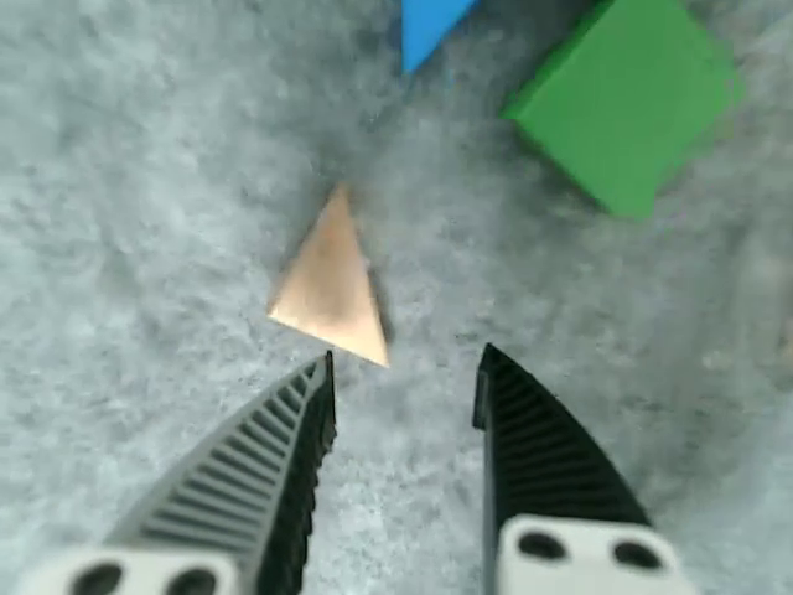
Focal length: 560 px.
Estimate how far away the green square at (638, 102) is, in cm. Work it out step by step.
Physical span ~ 3.3 cm
Opposite edges: (571, 39), (689, 150)
Span in pixels = sqrt((689 - 571)**2 + (150 - 39)**2) = 162 px
Depth = focal length * physical span / span in pixels = 560 * 3.3 / 162 = 11.4 cm
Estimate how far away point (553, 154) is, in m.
0.11
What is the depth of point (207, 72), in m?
0.11
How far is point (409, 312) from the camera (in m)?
0.14
